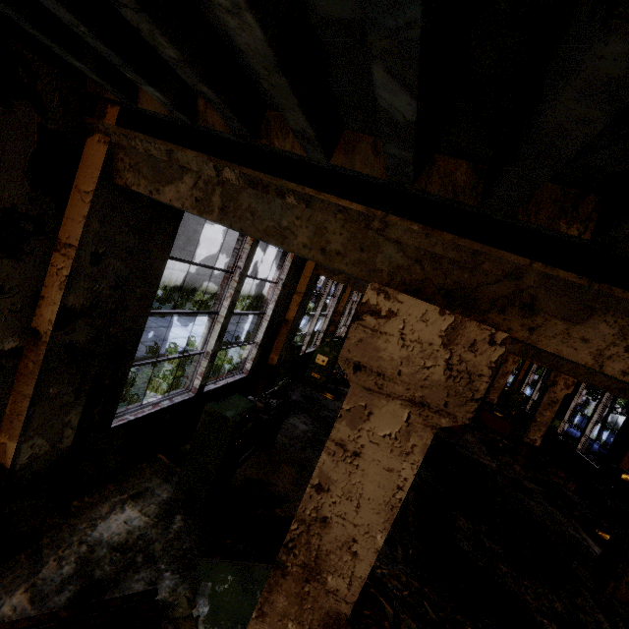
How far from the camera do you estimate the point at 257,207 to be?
2205 millimetres

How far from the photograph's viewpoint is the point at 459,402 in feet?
5.85

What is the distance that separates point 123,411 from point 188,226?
1545 cm

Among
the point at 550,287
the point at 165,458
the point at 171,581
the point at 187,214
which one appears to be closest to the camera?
the point at 550,287

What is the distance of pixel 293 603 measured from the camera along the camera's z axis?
2064 mm

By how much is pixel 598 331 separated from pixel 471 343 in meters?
0.63

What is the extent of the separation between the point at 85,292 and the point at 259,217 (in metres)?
1.84

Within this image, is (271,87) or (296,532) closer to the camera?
(271,87)

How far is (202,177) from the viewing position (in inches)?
90.5

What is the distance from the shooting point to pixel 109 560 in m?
3.57

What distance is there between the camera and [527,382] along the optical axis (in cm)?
2189

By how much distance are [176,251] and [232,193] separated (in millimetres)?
17311

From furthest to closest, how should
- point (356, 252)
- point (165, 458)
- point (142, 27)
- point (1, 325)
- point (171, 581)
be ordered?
point (165, 458), point (171, 581), point (1, 325), point (356, 252), point (142, 27)

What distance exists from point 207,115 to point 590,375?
8403 millimetres

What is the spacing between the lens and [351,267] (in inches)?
82.0

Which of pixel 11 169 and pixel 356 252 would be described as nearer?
pixel 356 252

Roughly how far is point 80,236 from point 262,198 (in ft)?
5.38

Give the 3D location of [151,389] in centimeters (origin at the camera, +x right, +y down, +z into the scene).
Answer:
(-380, 176, 735)

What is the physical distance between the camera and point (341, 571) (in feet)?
6.48

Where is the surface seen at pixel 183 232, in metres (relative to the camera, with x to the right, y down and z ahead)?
(-7.37, -4.61, 17.66)

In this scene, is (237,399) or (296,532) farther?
(237,399)

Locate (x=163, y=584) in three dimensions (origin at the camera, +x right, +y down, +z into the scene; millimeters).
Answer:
(-1705, 3049, 3555)

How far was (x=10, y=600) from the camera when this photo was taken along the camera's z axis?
2.94m
